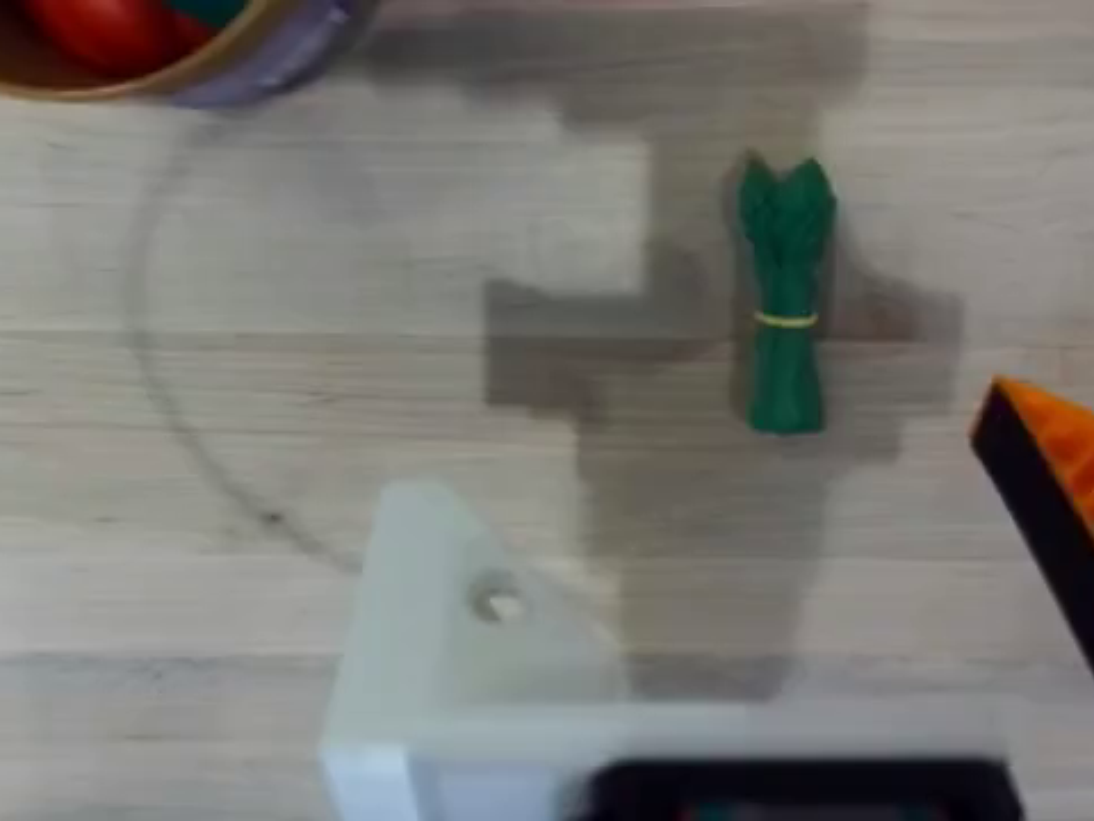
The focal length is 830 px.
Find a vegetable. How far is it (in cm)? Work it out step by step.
Location: (787, 290)
Edge pixels: (786, 172), (786, 434)
Size in pixels = 434 − 172 = 262 px
True size ≈ 9.6 cm
Depth = focal length × true size / size in pixels = 830 × 9.6 / 262 = 30.4 cm
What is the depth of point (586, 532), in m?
0.33
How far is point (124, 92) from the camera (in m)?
0.23
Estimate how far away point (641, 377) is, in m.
0.32
